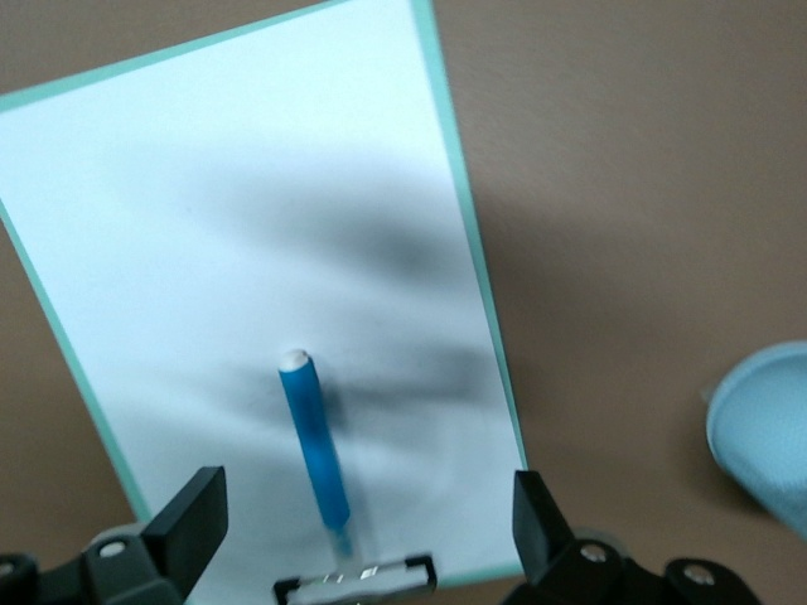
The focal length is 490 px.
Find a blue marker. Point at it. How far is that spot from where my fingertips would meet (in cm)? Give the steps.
Where the fingertips would meet: pixel (374, 482), depth ≈ 16.4 cm
Blue marker: pixel (298, 374), depth ≈ 23.8 cm
Ahead = object depth - fingertip depth = 23.8 - 16.4 = 7.4 cm
Right of the fingertips ≈ -4.2 cm
Down from the fingertips ≈ -2.6 cm
Total distance = √(ahead² + right² + down²) = √(7.4² + (-4.2)² + (-2.6)²) = 8.9 cm
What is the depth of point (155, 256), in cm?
23.6
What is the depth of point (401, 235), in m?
0.232
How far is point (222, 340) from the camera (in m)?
0.247
